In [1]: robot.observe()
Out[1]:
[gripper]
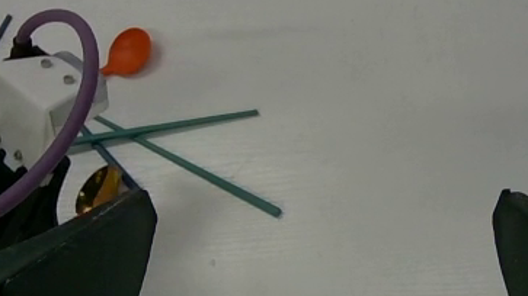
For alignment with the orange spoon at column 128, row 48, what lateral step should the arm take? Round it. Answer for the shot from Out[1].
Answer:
Left: 16 cm.
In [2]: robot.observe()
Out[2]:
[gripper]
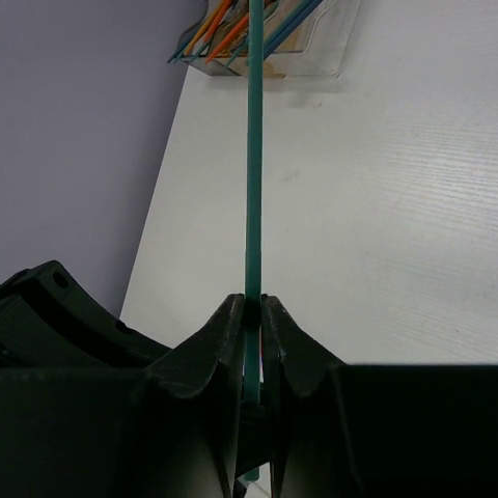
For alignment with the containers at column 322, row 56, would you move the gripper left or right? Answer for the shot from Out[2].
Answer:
Right.
